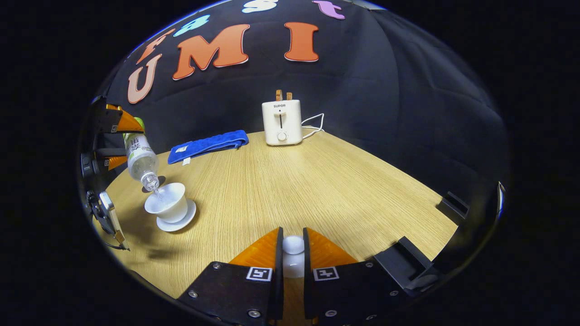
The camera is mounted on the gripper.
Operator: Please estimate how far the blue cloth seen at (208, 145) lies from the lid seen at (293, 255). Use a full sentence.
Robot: In the real scene, the blue cloth seen at (208, 145) and the lid seen at (293, 255) are separated by 0.527 m, point to point.
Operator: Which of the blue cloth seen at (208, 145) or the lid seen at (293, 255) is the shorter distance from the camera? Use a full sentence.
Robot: Of the blue cloth seen at (208, 145) and the lid seen at (293, 255), nearest the camera position is the lid.
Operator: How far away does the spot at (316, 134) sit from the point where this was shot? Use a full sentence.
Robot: The spot at (316, 134) lies at roughly 0.611 m from the camera.
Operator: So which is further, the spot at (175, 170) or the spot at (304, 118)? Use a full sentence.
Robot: Between the spot at (175, 170) and the spot at (304, 118), the more distant from the lens is the spot at (304, 118).
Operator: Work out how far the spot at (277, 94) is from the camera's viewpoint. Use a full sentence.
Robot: From the look of it, the spot at (277, 94) is 0.493 m from the camera.
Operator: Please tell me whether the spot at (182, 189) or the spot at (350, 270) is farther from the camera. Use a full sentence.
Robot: Given the spot at (182, 189) and the spot at (350, 270), the farther one from the lens is the spot at (182, 189).
